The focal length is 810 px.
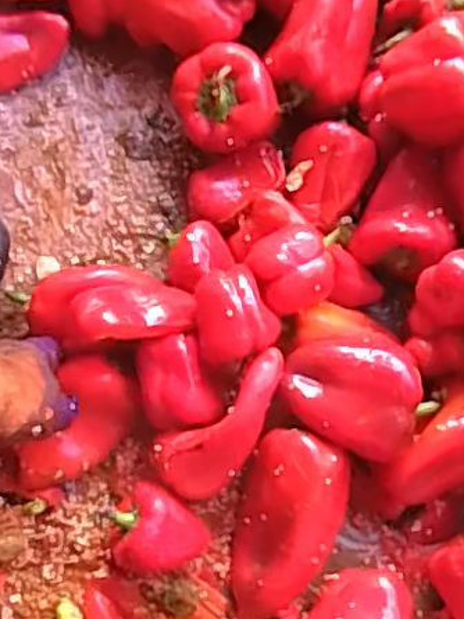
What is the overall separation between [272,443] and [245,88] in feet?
0.95

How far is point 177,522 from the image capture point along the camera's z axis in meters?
0.61

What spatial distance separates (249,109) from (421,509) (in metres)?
0.36

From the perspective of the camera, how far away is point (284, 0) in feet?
2.35

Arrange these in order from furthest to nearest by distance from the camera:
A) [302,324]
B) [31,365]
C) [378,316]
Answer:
[378,316] > [302,324] > [31,365]

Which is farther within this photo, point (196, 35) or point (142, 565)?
point (196, 35)

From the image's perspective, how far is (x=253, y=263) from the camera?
631 mm

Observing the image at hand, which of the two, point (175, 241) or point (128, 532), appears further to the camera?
point (175, 241)

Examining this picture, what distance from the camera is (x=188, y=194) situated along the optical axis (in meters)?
0.70

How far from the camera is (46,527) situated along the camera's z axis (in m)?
0.65

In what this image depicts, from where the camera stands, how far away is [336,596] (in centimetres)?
62.6

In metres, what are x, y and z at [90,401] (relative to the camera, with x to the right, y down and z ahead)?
(-0.113, 0.074, 0.645)

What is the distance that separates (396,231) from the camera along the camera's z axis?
0.65 m

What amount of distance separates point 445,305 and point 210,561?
28.0 cm

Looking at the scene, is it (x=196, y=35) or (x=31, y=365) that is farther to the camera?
(x=196, y=35)

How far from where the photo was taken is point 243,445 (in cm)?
61.0

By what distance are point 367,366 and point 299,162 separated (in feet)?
0.61

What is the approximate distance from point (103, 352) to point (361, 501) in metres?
0.25

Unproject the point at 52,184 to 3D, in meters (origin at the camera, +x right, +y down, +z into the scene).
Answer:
(-0.162, -0.112, 0.731)

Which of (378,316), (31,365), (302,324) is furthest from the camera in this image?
(378,316)

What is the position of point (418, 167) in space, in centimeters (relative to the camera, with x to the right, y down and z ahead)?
(15.7, -11.9, 68.0)

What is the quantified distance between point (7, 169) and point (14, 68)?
0.09 meters

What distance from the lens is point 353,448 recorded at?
2.033 feet
